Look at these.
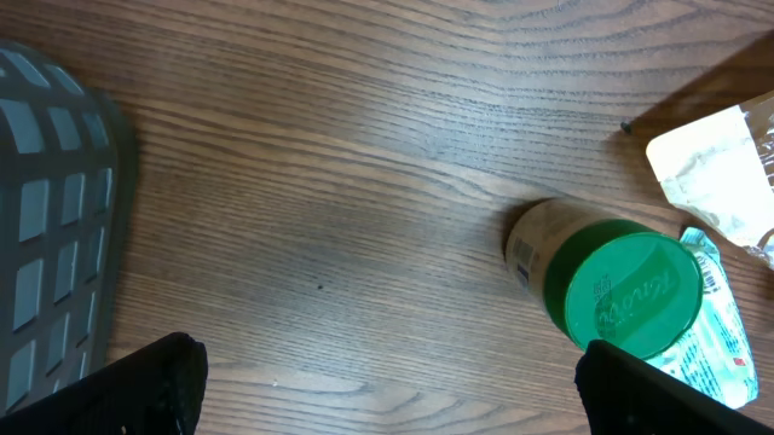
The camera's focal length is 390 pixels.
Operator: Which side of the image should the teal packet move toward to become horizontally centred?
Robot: Left.
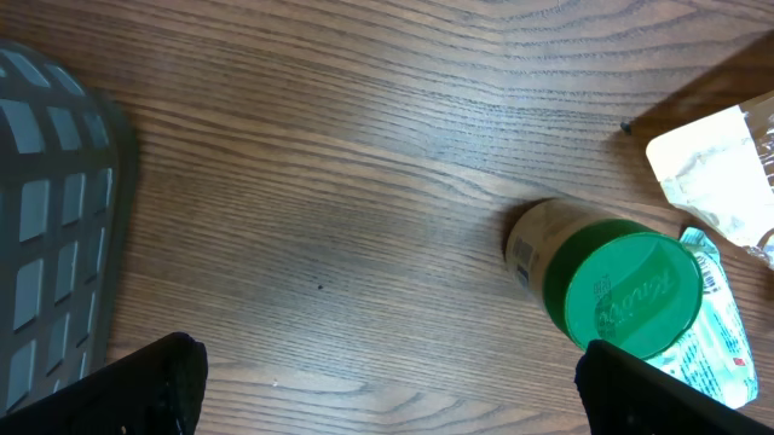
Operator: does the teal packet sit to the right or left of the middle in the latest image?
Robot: Right.
